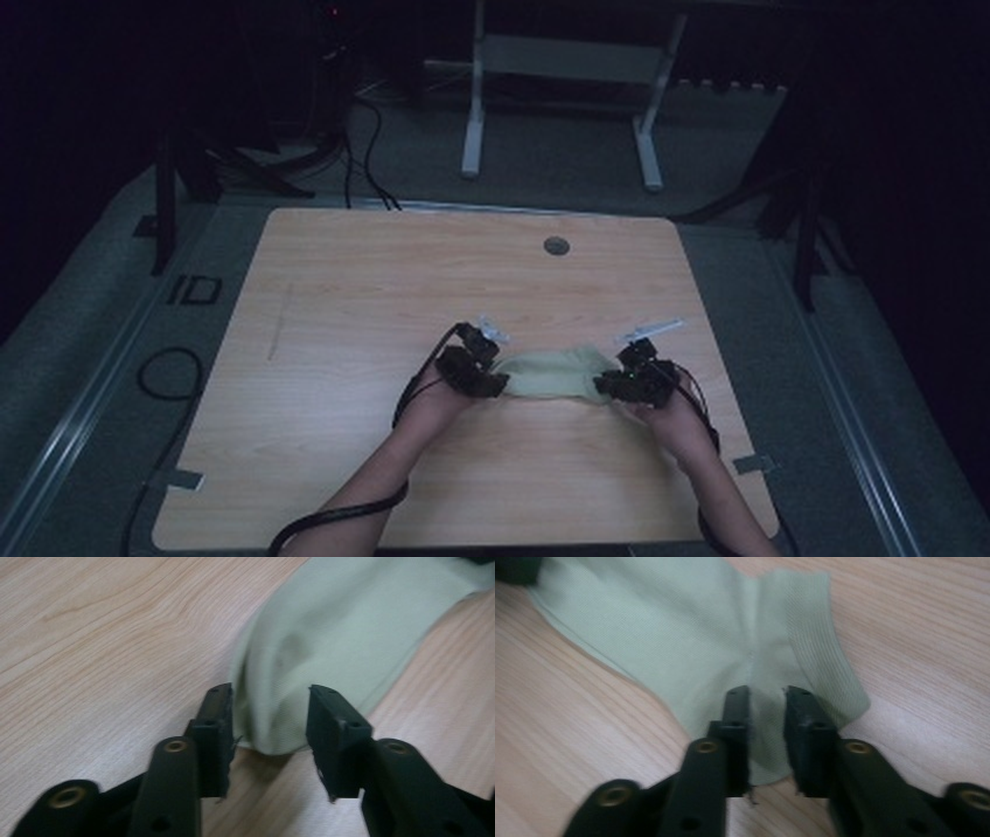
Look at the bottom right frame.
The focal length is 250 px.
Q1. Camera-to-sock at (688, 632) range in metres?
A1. 0.112

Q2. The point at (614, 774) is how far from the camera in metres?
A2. 0.121

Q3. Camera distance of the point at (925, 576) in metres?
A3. 0.130

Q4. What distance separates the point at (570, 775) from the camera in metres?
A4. 0.124

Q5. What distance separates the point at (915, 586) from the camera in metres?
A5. 0.129

